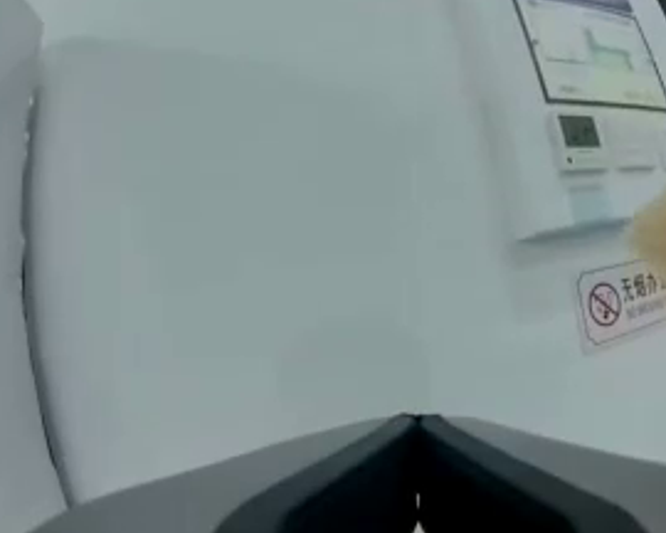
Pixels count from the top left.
point (553,329) distance to camera: 42.8 centimetres
point (489,233) z-depth: 43.2 centimetres
point (410,136) depth: 43.4 centimetres
depth of point (558,398): 41.8 centimetres
camera depth of point (640,18): 46.2 centimetres
